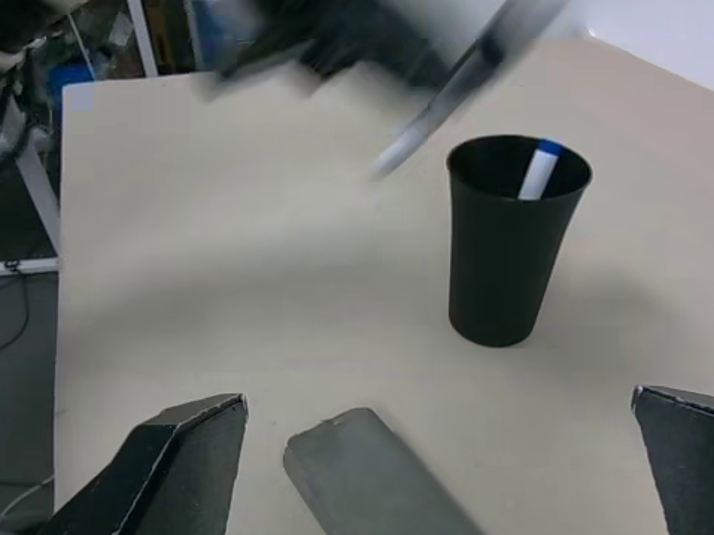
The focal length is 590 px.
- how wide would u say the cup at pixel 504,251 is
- 66 mm
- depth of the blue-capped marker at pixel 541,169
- 330 mm
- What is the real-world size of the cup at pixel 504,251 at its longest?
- 123 mm
